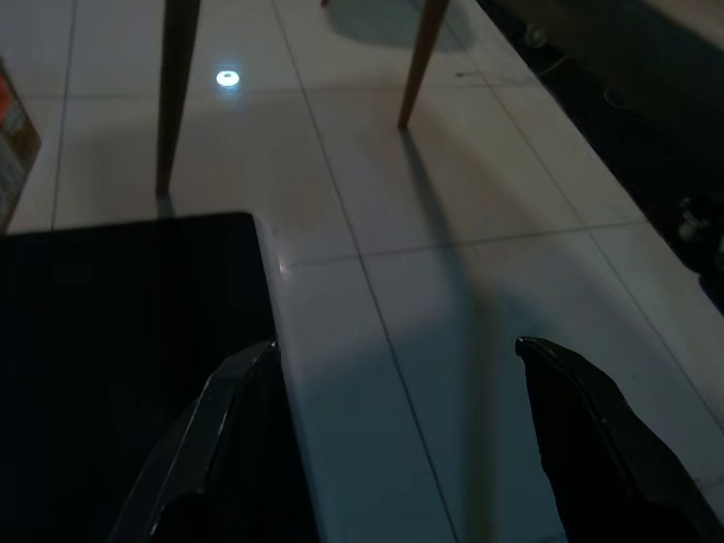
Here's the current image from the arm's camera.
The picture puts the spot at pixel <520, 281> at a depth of 40.3 inches.
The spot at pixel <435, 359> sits 34.8 inches from the camera.
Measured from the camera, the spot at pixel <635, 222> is 47.9 inches away.
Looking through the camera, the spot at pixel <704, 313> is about 42.5 inches away.
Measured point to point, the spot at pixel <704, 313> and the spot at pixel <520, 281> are 17.3 inches apart.
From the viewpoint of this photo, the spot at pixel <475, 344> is 36.1 inches away.
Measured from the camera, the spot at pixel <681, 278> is 44.7 inches away.
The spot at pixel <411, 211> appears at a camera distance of 42.9 inches.
